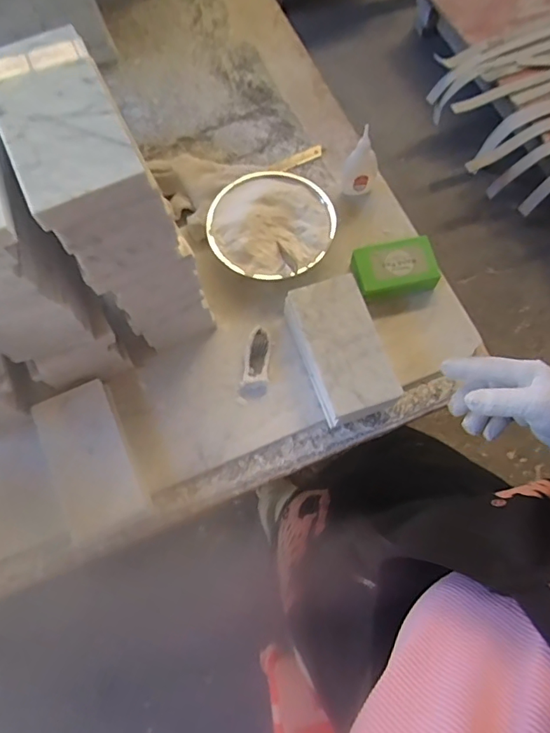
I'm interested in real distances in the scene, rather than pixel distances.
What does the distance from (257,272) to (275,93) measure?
13.54 inches

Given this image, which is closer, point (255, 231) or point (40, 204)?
point (40, 204)

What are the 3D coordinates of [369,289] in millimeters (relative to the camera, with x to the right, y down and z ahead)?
(110, -89, 572)

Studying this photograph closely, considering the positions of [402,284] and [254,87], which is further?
[254,87]

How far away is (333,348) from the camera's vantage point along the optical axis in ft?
1.715

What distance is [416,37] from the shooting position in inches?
75.21

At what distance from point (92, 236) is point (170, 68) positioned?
21.50 inches

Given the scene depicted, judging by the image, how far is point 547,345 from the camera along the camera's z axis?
4.658 feet

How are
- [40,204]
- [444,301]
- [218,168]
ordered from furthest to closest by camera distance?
[218,168]
[444,301]
[40,204]

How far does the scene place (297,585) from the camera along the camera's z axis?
0.612m

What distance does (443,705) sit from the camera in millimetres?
214

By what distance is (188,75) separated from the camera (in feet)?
2.512

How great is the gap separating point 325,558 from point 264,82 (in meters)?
0.673

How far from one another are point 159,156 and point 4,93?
341mm

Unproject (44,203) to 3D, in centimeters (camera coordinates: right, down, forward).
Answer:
(-14.6, -10.3, 32.5)

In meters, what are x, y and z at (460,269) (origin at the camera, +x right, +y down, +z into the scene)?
(0.574, -0.298, 1.515)

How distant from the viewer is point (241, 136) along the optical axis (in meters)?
0.716

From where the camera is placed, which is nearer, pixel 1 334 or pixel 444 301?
pixel 1 334

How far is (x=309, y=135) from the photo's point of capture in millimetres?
717

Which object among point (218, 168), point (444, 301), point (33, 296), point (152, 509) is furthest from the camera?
point (218, 168)

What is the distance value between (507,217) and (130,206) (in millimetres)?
1469

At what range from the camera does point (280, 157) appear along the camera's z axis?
69.0 cm

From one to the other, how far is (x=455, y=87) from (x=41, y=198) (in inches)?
66.42
